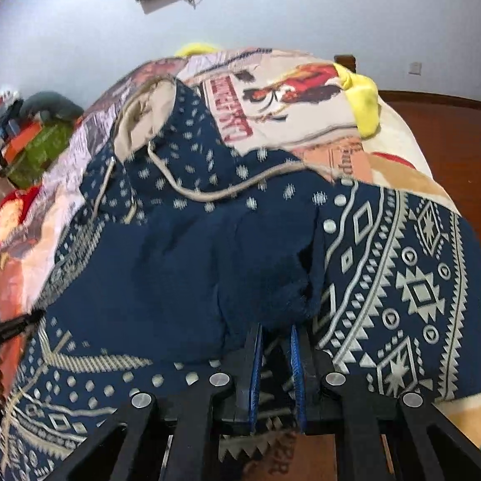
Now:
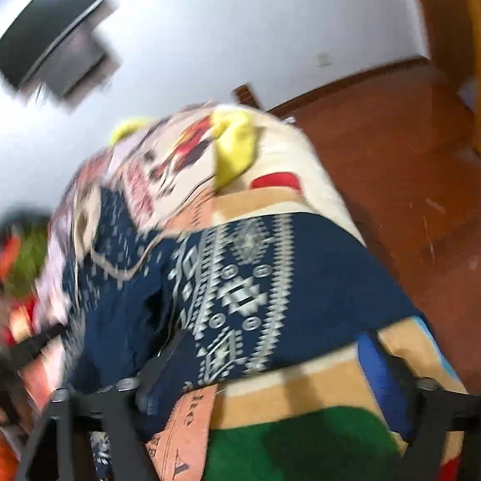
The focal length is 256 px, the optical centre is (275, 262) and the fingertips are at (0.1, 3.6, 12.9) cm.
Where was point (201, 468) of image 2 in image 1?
out of view
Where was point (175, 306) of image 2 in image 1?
[324, 275]
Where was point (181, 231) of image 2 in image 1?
[335, 171]
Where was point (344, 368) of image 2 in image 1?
out of view
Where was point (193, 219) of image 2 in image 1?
[343, 164]
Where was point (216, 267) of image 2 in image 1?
[394, 243]
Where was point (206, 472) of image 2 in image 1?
out of view
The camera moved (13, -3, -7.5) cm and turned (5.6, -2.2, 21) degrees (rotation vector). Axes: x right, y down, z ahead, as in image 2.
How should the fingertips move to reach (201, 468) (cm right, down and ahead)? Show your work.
Same point in image 1: out of view, so can't triangulate
Estimated depth ≈ 11.8 cm
Right of the camera ≈ -4.7 cm
Down from the camera ≈ 13.1 cm
From the fingertips = (right, down, depth) - fingertips = (-4.7, 13.1, 11.8) - (0.1, 3.6, 12.9) = (-4.8, 9.5, -1.1) cm
Between the fingers? no
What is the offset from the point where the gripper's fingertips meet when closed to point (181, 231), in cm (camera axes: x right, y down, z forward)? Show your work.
Same point in image 1: (335, 171)
Lens distortion: small
Without the rotation = (335, 171) rotated by (-5.6, 2.2, -21) degrees = (312, 181)
Disparity in x = 312 - 181 = 131 px
Pixels from centre = 312 - 275 = 37 px
Depth = (focal length * move right - pixels from centre * move ahead) / disparity = (256 * 13 - 37 * (-7.5)) / 131 = (3328 - (-277.5)) / 131 = 3605.5 / 131 = 27.5 cm
Right of the camera ≈ -10.8 cm
Down from the camera ≈ -3.6 cm
From the fingertips = (right, down, depth) - fingertips = (-10.8, -3.6, 27.5) - (0.1, 3.6, 12.9) = (-10.9, -7.2, 14.6) cm
Between the fingers? no
